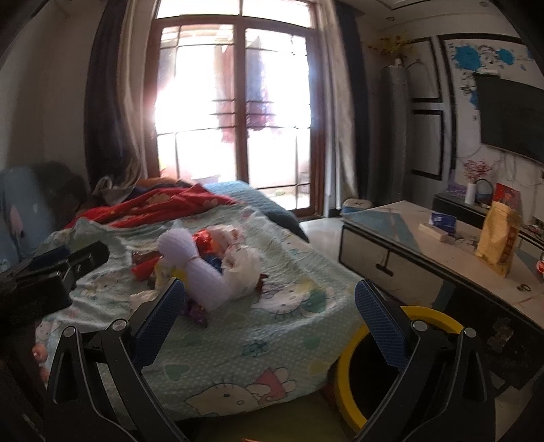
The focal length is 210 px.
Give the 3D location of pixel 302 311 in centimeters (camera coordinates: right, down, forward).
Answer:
(4.3, 12.1, 26.8)

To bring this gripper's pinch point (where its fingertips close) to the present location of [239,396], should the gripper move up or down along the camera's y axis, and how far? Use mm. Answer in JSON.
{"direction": "down", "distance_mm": 147}

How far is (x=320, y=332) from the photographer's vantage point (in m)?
0.233

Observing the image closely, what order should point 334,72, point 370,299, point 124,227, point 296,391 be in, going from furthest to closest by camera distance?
point 334,72, point 124,227, point 296,391, point 370,299

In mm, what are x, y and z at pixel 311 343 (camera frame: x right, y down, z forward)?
(50, 146, 221)

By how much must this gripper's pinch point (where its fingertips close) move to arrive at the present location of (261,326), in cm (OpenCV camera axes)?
(-1.3, 9.4, 11.2)

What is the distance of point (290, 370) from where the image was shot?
19.8cm

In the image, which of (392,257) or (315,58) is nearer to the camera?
(392,257)

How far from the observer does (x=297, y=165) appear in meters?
2.112

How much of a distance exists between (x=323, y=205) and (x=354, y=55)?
5.743 ft

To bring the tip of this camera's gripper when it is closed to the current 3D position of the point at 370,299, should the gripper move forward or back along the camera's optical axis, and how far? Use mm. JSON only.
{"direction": "back", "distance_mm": 43}

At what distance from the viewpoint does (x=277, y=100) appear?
5.915 feet

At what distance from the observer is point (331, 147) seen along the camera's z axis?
1945 millimetres

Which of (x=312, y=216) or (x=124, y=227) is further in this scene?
(x=312, y=216)

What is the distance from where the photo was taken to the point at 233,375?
0.586 ft

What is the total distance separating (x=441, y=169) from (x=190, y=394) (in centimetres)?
259.6

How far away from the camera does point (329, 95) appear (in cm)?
175.5

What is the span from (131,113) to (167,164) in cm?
58.0

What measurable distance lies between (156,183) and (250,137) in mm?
959

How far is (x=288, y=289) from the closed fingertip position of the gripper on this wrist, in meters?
0.203

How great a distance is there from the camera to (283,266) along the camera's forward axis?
37.9cm

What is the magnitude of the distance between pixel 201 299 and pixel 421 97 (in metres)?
2.748

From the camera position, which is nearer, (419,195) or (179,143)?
(179,143)

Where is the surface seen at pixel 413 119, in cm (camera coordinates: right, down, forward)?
(161.6, -118.5, 174.3)

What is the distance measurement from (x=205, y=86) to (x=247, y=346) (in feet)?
6.432

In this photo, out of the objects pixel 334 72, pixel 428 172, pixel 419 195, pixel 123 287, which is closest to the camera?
pixel 123 287

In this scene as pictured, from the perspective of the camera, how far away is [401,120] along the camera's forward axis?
1.721 m
